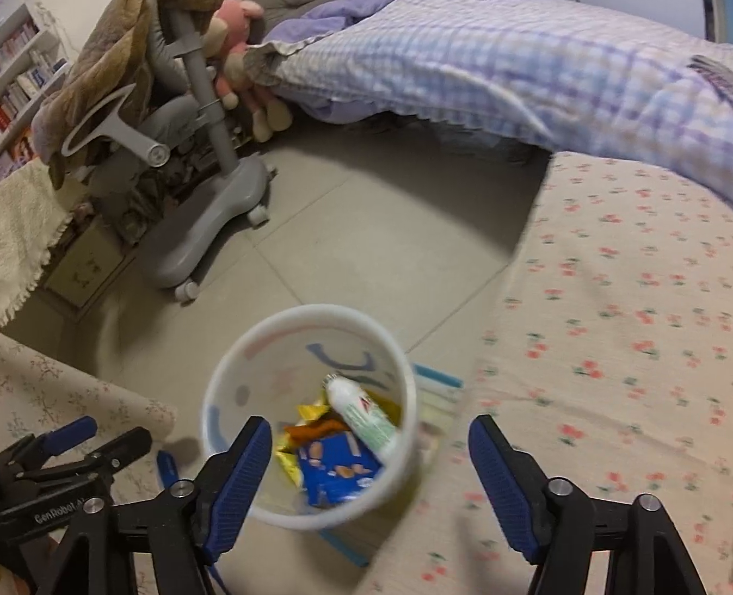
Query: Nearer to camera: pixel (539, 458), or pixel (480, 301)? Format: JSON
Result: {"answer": "pixel (539, 458)"}
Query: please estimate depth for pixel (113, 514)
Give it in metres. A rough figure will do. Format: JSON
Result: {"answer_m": 0.06}
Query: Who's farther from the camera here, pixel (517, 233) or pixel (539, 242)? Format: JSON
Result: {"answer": "pixel (517, 233)"}
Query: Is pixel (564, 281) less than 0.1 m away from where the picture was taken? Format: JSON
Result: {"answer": false}
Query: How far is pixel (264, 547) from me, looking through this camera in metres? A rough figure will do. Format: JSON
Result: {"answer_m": 0.44}
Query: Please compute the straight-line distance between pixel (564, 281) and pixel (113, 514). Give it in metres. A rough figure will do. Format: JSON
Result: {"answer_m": 0.29}
